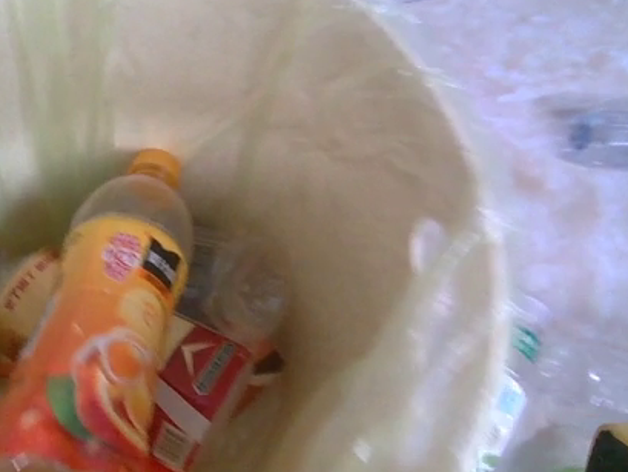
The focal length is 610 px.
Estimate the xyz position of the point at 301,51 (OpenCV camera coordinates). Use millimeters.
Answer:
(-5, -74, 242)

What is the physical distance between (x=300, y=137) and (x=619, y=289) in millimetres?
394

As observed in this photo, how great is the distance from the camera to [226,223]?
386 millimetres

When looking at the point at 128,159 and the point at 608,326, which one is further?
the point at 608,326

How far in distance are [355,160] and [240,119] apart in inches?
2.86

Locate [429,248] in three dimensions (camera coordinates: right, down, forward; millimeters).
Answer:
(39, 4, 207)

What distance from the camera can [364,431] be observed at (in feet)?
0.57

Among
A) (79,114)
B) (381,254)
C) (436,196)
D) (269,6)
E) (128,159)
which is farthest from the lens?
(128,159)

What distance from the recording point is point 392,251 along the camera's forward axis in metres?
0.25

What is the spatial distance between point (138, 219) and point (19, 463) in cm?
12.0

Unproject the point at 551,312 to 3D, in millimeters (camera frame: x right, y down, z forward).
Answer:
(201, 65, 524)

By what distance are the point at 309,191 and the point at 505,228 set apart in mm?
131

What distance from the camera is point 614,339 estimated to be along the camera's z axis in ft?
1.73

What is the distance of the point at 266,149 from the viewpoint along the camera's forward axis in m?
0.31

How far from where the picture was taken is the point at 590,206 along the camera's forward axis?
57.2 centimetres

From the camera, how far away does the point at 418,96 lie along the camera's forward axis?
0.21 meters

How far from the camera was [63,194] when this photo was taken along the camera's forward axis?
14.35 inches

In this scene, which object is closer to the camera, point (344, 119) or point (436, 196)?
point (436, 196)

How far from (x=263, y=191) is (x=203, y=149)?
4.0 centimetres

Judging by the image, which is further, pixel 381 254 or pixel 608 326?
pixel 608 326

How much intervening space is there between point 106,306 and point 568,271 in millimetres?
421

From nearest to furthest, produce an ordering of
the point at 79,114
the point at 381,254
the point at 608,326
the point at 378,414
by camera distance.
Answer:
the point at 378,414 → the point at 381,254 → the point at 79,114 → the point at 608,326

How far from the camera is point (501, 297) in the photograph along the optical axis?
0.18 meters
